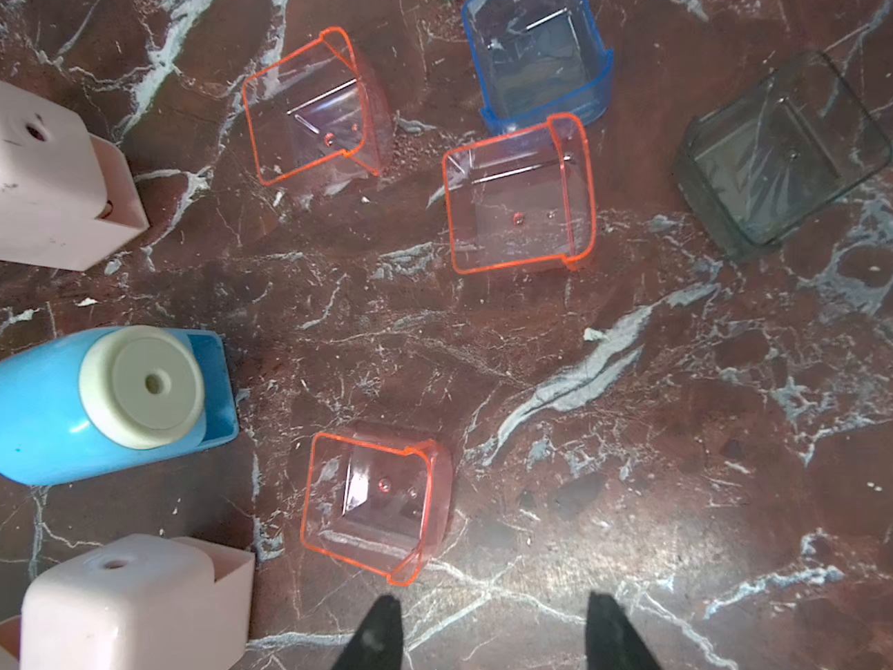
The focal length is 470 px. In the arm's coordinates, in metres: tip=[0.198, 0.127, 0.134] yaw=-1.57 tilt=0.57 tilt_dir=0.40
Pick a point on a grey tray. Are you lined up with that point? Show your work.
Grey tray: at (780, 150)
Where the gripper would land: (559, 486)
Offset right in the image ≈ 0.094 m
Offset up in the image ≈ 0.137 m
Image right, in the arm's axes = (cos(yaw), sin(yaw)) = (cos(-1.57), sin(-1.57)) = (0.001, -1.000)
Image up, in the arm's axes = (-sin(yaw), cos(yaw)) = (1.000, 0.001)
Move = offset right × image right + offset up × image up = 0.094 × (0.001, -1.000) + 0.137 × (1.000, 0.001) = (0.137, -0.094) m
Goal = tip + move = (0.198, 0.127) + (0.137, -0.094) = (0.335, 0.033) m
Length of the move = √(0.137² + (-0.094)²) = 0.166 m
Lined up (within 0.02 m)? 0.166 ≥ 0.02, so no
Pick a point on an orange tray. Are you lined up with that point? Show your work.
Orange tray: at (375, 501)
Where the gripper would land: (559, 486)
Offset right in the image ≈ -0.093 m
Offset up in the image ≈ -0.012 m
Image right, in the arm's axes = (cos(yaw), sin(yaw)) = (cos(-1.57), sin(-1.57)) = (0.001, -1.000)
Image up, in the arm's axes = (-sin(yaw), cos(yaw)) = (1.000, 0.001)
Move = offset right × image right + offset up × image up = -0.093 × (0.001, -1.000) + (-0.012) × (1.000, 0.001) = (-0.012, 0.093) m
Goal = tip + move = (0.198, 0.127) + (-0.012, 0.093) = (0.186, 0.220) m
Length of the move = √((-0.012)² + 0.093²) = 0.094 m
Lined up (within 0.02 m)? 0.094 ≥ 0.02, so no
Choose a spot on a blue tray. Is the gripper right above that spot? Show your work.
Blue tray: at (539, 47)
Where the gripper would land: (559, 486)
Offset right in the image ≈ -0.008 m
Offset up in the image ≈ 0.193 m
Image right, in the arm's axes = (cos(yaw), sin(yaw)) = (cos(-1.57), sin(-1.57)) = (0.001, -1.000)
Image up, in the arm's axes = (-sin(yaw), cos(yaw)) = (1.000, 0.001)
Move = offset right × image right + offset up × image up = -0.008 × (0.001, -1.000) + 0.193 × (1.000, 0.001) = (0.193, 0.008) m
Goal = tip + move = (0.198, 0.127) + (0.193, 0.008) = (0.391, 0.135) m
Length of the move = √(0.193² + 0.008²) = 0.193 m
Lined up (within 0.02 m)? 0.193 ≥ 0.02, so no
